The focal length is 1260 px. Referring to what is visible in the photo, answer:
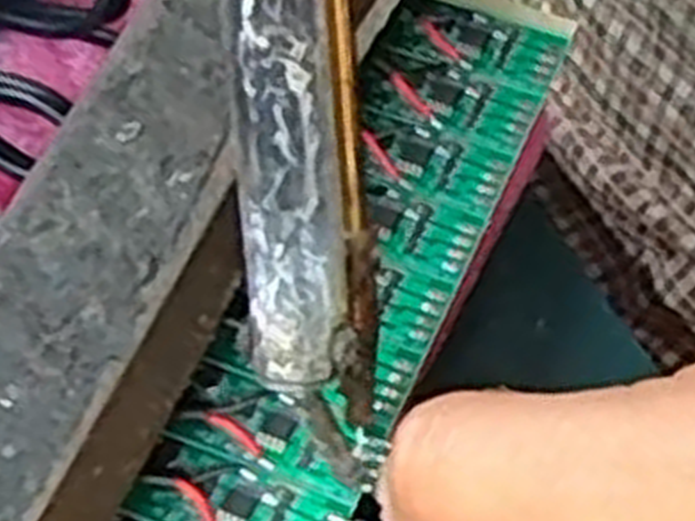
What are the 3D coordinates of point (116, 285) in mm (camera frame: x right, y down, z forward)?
(-33, 4, 192)

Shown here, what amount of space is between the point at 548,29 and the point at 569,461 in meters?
0.109

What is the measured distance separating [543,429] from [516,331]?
84 millimetres

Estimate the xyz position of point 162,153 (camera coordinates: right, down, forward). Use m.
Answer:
(-0.027, -0.016, 0.201)

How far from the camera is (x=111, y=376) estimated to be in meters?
0.186

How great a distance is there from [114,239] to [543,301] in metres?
0.083

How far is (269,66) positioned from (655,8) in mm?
155

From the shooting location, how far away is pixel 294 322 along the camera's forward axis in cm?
17.3

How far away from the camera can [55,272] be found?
0.195 m

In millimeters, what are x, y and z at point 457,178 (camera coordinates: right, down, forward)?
(20, -14, 221)

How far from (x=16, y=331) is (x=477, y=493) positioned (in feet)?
0.241

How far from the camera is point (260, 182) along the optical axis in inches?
6.59

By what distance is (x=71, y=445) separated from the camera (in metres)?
0.182

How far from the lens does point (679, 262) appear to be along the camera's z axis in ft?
1.071

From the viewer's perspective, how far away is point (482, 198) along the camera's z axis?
8.62 inches

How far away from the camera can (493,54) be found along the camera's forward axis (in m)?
0.232

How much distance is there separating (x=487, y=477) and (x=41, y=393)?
0.067 metres

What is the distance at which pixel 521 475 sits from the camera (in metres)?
0.152
